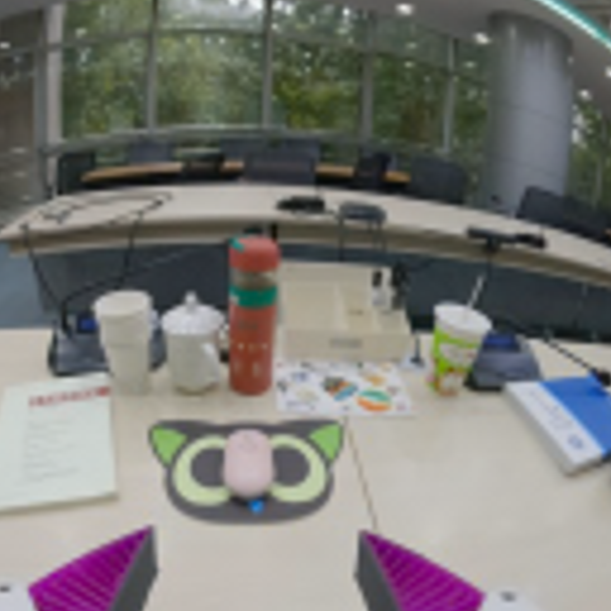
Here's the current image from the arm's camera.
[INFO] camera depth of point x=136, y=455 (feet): 1.5
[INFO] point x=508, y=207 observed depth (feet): 12.5
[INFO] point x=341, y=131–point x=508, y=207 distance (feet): 7.3
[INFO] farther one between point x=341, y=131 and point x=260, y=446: point x=341, y=131
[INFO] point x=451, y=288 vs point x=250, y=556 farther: point x=451, y=288
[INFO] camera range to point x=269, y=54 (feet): 14.1
